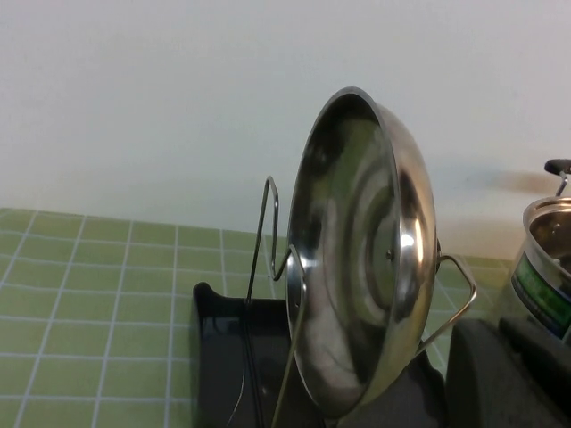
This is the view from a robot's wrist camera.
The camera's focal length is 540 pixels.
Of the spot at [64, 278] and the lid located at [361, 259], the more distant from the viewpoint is the spot at [64, 278].
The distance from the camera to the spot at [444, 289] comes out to 25 inches.
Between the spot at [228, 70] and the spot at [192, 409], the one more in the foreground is the spot at [192, 409].
